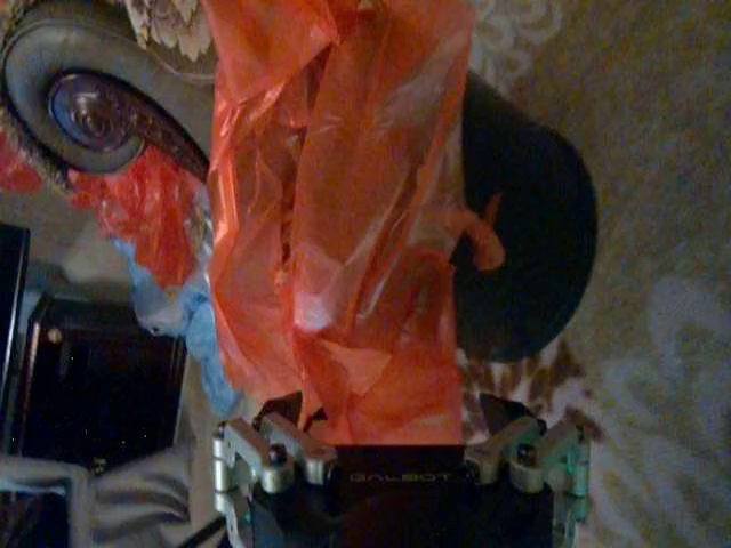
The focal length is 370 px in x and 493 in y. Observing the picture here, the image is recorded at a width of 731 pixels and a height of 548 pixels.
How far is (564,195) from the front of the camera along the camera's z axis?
370 mm

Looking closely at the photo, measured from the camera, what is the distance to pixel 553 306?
1.291 feet

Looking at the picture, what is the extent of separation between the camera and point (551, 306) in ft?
1.289

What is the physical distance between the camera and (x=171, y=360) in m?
1.970

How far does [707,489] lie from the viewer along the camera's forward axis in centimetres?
30.5

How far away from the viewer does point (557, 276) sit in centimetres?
37.7

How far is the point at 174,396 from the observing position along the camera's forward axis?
198.0 cm

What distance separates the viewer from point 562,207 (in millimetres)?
368

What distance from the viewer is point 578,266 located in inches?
15.28
